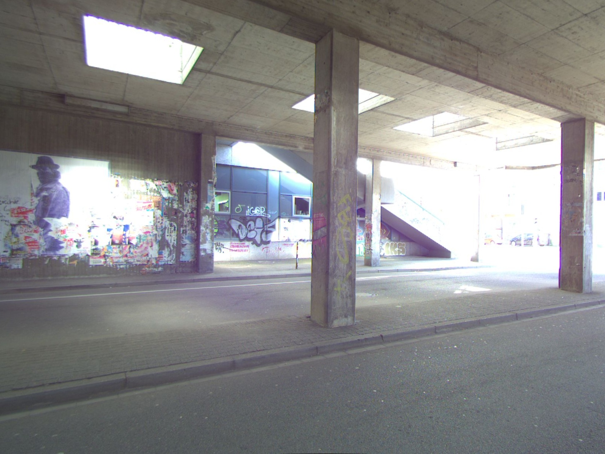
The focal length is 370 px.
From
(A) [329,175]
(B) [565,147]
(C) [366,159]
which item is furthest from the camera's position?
(C) [366,159]

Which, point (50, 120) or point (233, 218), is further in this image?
point (233, 218)

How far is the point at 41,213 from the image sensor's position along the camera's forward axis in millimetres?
10732

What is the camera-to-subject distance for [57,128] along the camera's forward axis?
10.9 metres

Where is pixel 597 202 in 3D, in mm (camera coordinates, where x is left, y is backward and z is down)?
(-34252, -41018, -2708)

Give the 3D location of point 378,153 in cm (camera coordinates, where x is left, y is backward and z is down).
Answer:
(-327, -1586, -304)

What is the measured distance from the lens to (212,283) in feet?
33.9

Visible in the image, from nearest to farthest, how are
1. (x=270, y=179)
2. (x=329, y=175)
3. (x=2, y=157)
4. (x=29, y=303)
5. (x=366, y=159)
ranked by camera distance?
(x=329, y=175) < (x=29, y=303) < (x=2, y=157) < (x=366, y=159) < (x=270, y=179)

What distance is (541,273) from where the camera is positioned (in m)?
12.7

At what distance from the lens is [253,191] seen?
56.3 feet

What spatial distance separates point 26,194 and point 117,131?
286 cm

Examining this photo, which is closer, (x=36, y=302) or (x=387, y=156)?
(x=36, y=302)

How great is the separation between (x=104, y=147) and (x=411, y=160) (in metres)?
12.2

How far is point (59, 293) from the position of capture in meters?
8.68

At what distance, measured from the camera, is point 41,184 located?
10723mm

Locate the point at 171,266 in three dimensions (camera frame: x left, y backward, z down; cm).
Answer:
(419, -1228, 123)

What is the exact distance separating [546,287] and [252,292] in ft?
23.2

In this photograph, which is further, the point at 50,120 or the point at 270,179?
the point at 270,179

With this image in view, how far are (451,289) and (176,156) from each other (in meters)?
9.20

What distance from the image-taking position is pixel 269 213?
17.6m

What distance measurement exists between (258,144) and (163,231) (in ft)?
18.1

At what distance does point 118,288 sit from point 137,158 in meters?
4.10

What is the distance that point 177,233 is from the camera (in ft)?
40.5
